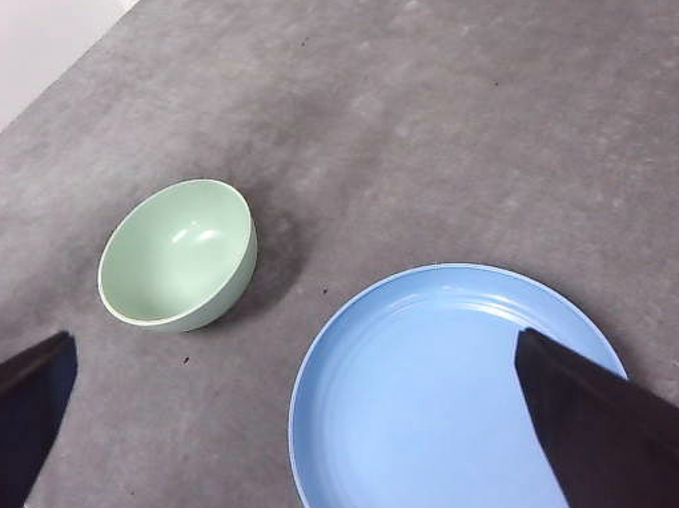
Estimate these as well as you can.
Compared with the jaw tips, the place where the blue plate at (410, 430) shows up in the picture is lower.
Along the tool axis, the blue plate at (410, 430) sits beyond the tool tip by 20 centimeters.
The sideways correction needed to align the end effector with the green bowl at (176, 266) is 11 centimeters left.
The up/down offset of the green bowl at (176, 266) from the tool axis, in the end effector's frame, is 18 centimeters down.
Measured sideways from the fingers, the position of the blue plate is 7 centimeters right.
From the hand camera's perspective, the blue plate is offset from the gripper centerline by 20 centimeters down.
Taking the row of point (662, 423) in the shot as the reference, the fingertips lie above it.
